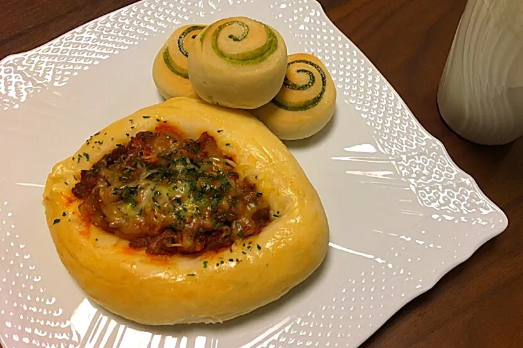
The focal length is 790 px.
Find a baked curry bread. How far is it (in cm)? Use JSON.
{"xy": [174, 197], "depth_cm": 36.7}
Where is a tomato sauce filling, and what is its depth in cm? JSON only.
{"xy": [172, 194], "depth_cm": 36.7}
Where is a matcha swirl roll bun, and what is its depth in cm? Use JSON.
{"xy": [238, 64], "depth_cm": 37.5}
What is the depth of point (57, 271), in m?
0.378
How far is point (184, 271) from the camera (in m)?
0.357
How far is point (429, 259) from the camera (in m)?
0.389
